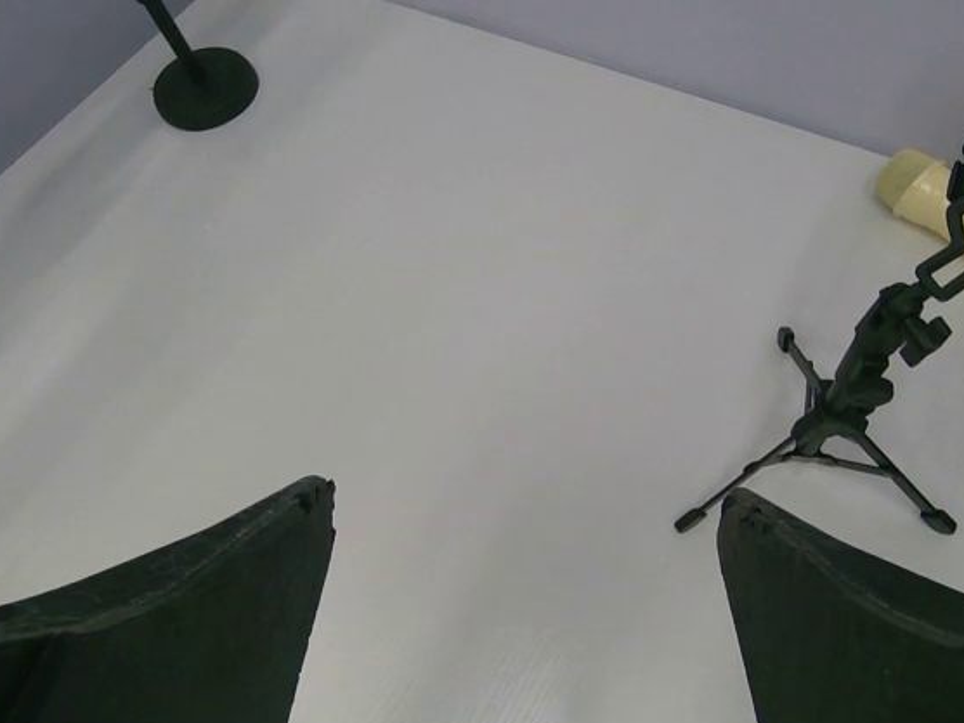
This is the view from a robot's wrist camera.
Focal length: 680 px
> Looking down the gripper's axis, how far ahead of the tips is the small tripod stand at (822, 423)? Give it in centimeters. Digits only.
17.5
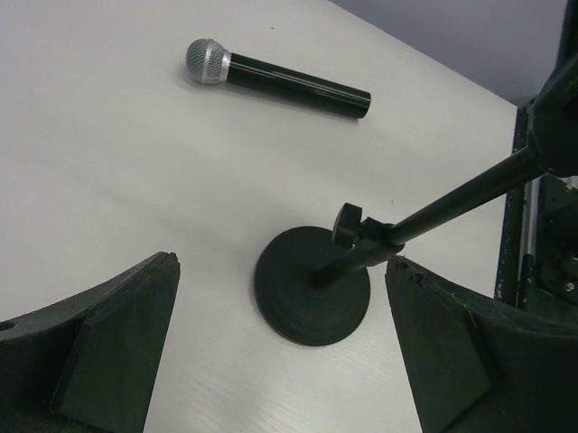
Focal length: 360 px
> Looking down the gripper's axis, how far ahead of the tips is the microphone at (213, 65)? Give it in centimeters. Digits only.
31.2
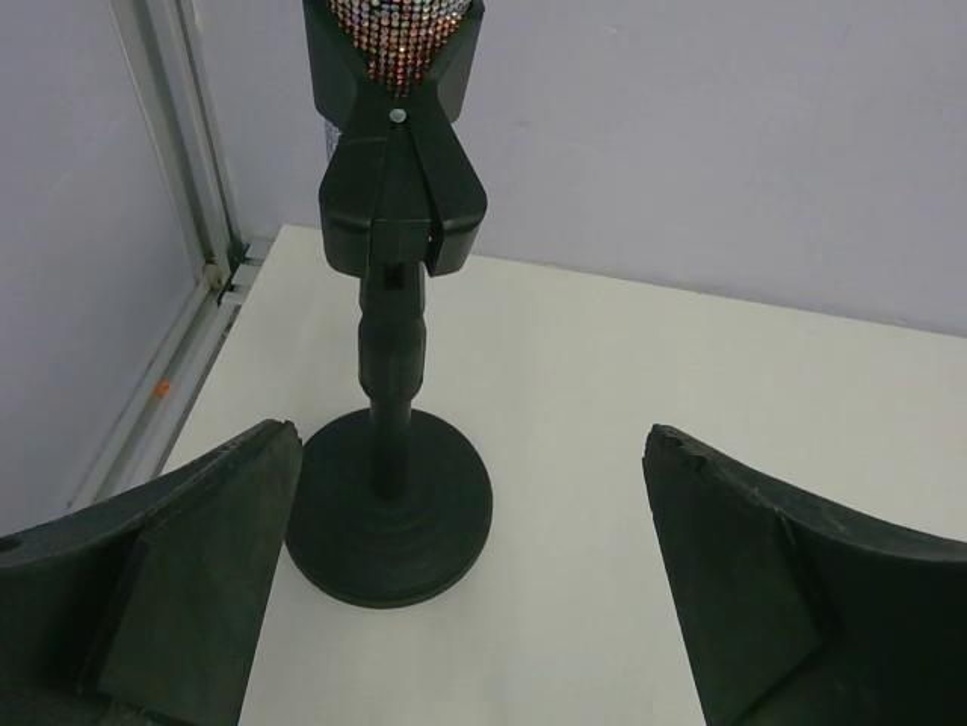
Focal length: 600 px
> Looking down the gripper's axis, how far ahead of the tips is the black round-based stand at (370, 551)? Give it in centimeters. Digits only.
3.3
